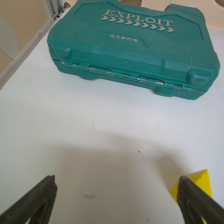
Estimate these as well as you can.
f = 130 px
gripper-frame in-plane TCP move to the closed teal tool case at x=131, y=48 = Right by 2.0 centimeters / up by 8.3 centimeters.
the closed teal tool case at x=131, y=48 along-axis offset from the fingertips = 12.4 centimeters.
